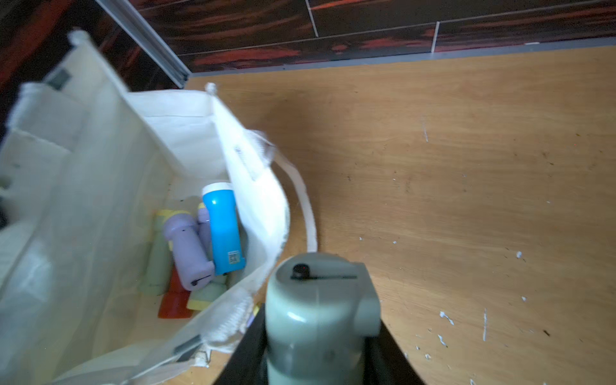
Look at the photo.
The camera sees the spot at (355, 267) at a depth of 0.078 m.
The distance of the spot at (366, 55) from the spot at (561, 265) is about 0.443 m.
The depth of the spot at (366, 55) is 0.462 m.
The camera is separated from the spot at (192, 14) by 0.481 m.
